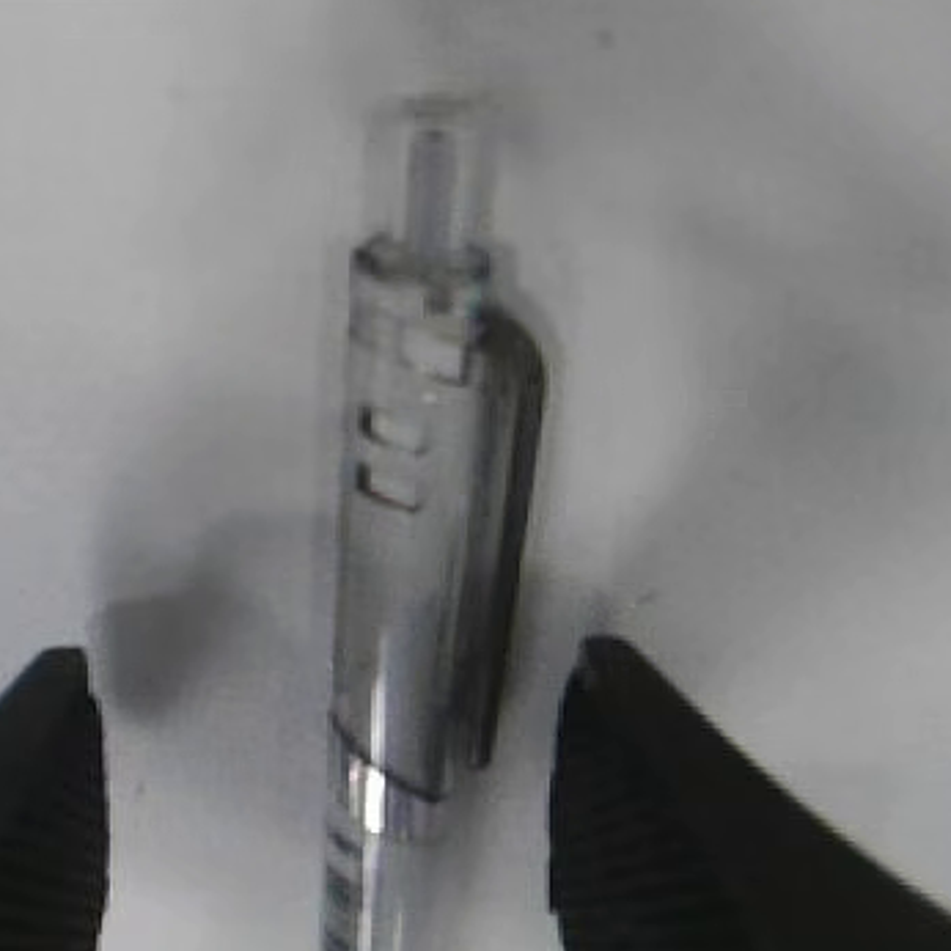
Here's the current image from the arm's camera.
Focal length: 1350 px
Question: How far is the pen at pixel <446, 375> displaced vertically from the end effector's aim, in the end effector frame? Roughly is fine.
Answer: 32 mm up

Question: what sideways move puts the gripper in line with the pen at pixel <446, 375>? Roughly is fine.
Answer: 10 mm to the right

